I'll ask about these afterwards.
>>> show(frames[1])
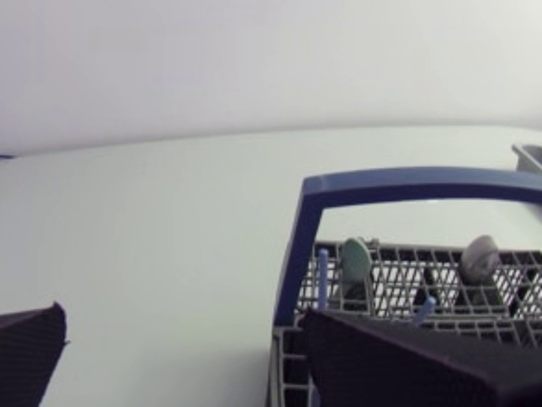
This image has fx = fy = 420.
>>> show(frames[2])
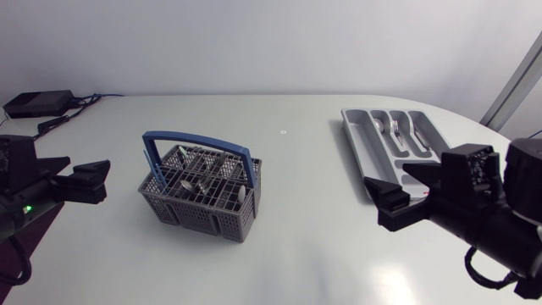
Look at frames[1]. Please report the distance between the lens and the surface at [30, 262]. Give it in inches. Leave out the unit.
17.4
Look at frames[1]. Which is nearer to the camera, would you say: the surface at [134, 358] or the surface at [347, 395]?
surface at [347, 395]
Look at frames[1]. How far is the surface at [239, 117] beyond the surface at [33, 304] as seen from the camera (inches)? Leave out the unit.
14.8
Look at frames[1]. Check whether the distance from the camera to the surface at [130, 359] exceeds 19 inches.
No
